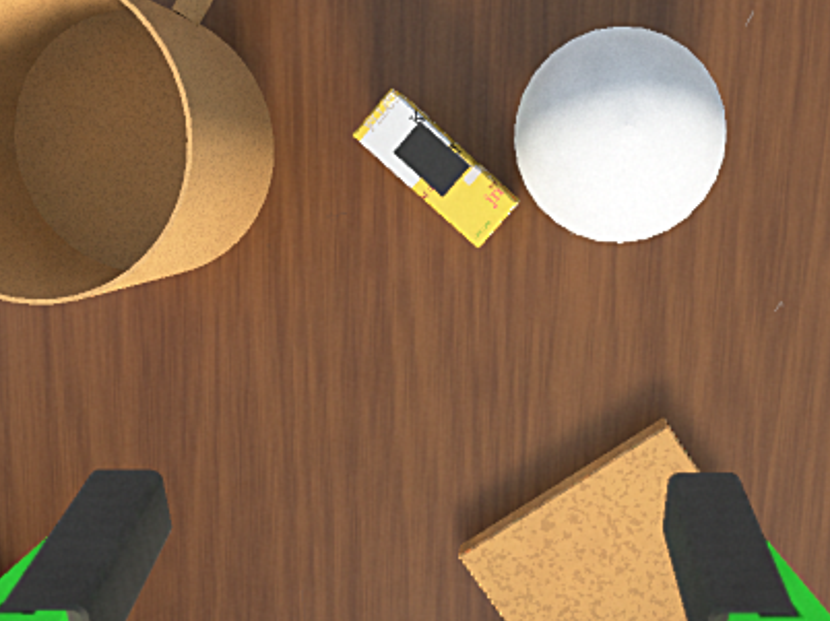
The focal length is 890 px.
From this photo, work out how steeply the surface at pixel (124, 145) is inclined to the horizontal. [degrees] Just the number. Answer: 0
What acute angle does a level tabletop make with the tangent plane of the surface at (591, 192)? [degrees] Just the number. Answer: 37
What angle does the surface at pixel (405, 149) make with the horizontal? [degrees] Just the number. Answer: 0
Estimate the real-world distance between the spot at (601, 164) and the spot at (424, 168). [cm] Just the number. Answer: 6
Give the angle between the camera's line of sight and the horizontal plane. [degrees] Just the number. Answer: 79
